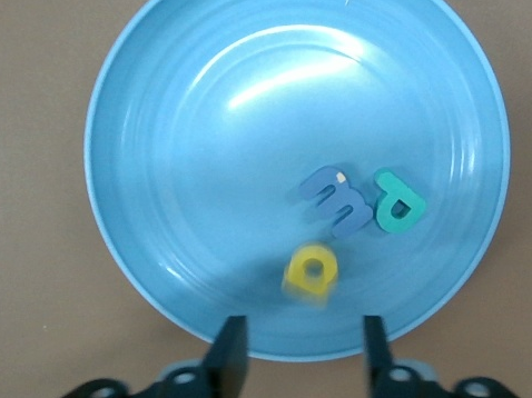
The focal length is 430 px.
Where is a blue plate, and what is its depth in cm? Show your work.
Position in the image: (195, 71)
Endpoints: (99, 226), (494, 77)
Apparent span = √((494 − 99)² + (226 − 77)²) = 422 px
Actual span ≈ 19.4 cm
Depth = focal length × actual span / apparent span = 430 × 19.4 / 422 = 19.8 cm
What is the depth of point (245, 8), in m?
0.20
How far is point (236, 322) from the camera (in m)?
0.15
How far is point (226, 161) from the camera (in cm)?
21.9
